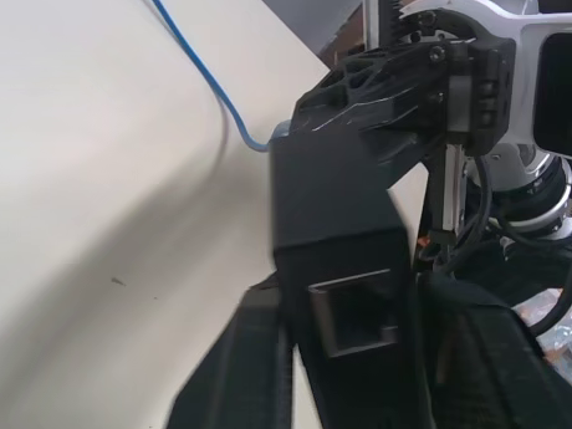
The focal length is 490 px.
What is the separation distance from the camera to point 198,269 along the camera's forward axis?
10.46 inches

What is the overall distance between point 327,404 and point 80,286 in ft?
0.52

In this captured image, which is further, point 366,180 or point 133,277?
point 133,277

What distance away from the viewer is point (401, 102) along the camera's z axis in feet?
0.50

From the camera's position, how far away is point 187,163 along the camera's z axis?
1.047 ft

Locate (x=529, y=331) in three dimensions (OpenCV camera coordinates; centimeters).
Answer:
(3.6, 1.7, 6.9)

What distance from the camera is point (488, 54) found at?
0.490 feet

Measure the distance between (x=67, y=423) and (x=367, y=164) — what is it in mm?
148

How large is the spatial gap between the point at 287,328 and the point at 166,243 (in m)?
0.19

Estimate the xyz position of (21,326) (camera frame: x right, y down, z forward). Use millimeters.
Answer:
(-98, 42, 186)

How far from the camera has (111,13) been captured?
1.221 feet

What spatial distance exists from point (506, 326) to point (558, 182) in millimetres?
276

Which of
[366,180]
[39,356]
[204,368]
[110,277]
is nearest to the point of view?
[204,368]

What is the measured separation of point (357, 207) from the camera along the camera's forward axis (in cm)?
8.3

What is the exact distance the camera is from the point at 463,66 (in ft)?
0.50

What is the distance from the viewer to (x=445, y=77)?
0.509 feet

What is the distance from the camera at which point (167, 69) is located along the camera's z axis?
376 mm

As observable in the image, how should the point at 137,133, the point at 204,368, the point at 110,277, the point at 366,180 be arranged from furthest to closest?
the point at 137,133
the point at 110,277
the point at 366,180
the point at 204,368

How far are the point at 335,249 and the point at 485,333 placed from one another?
2.6 cm

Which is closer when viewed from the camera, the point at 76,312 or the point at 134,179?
the point at 76,312

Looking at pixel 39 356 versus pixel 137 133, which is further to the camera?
pixel 137 133

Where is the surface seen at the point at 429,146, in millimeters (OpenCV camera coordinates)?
(48, -23, 162)

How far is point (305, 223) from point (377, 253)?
0.01m
